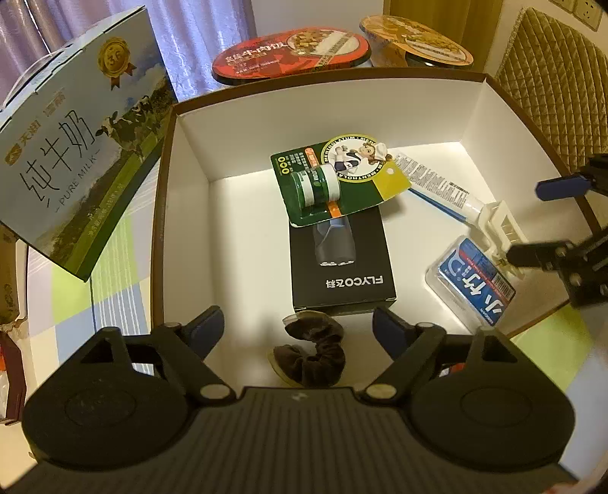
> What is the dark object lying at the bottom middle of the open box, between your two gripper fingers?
It is a dark fabric hair scrunchie.
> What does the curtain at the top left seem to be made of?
It seems to be made of a shiny, light purple fabric.
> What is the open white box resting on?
A table with a checked tablecloth
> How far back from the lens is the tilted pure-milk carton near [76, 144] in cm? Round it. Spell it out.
twenty-one centimetres
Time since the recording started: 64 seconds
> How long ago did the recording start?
64 seconds ago
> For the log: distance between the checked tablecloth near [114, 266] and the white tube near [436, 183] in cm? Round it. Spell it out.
thirty-eight centimetres
